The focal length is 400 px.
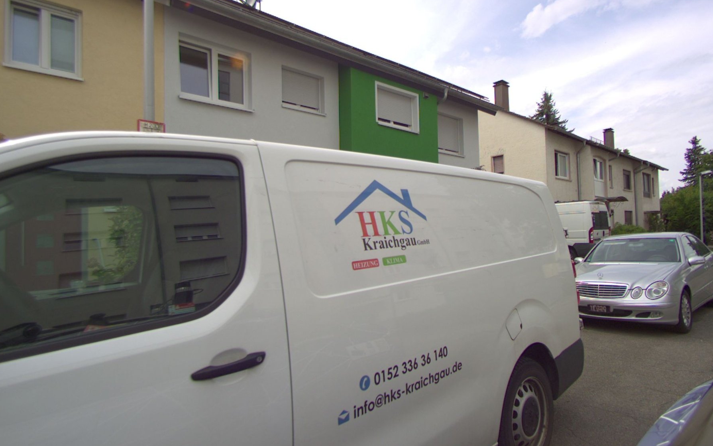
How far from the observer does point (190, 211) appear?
1.30 metres

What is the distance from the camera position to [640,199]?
93.1 feet

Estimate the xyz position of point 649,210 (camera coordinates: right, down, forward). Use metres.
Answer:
(20.79, -0.90, 28.24)

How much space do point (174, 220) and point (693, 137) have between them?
68.9 meters

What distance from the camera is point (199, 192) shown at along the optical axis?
4.54ft

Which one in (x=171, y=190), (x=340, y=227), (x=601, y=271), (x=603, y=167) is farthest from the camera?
(x=603, y=167)

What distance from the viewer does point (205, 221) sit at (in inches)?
52.4

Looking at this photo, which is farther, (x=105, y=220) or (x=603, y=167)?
(x=603, y=167)

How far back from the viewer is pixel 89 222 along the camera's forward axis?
118cm

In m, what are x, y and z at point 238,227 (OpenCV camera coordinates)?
(-0.47, 0.02, 1.58)

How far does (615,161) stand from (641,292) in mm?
23868

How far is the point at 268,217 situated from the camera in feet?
5.57

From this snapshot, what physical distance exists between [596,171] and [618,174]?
19.4ft

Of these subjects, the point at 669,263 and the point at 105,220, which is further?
the point at 669,263

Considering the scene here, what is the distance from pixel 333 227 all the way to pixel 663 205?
39.7m

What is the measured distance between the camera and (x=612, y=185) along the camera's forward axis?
2296cm

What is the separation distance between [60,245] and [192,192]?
0.46 meters

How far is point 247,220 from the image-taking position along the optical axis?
1421mm

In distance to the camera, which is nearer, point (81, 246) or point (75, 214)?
point (75, 214)

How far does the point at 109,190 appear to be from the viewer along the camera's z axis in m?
1.16

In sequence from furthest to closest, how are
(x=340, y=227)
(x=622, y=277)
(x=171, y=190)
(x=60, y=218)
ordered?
(x=622, y=277) > (x=340, y=227) > (x=171, y=190) > (x=60, y=218)

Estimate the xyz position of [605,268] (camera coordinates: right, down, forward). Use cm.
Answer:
(396, 70, 634)

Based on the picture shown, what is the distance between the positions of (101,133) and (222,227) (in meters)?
0.45
